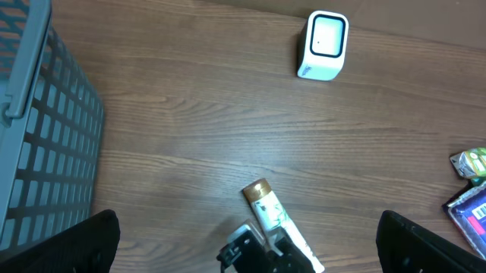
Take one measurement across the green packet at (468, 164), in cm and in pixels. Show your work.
True size ≈ 6.1 cm
Endpoints: (468, 150), (468, 178)
Apparent size = 178 − 150 = 28 px
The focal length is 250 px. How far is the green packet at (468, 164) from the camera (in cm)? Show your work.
Depth = focal length × true size / apparent size = 250 × 6.1 / 28 = 54.5 cm
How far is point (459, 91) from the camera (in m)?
0.620
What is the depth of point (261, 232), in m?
0.480
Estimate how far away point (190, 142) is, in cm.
50.2
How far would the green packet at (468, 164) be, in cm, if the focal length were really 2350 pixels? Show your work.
Depth = focal length × true size / apparent size = 2350 × 6.1 / 28 = 512.0 cm
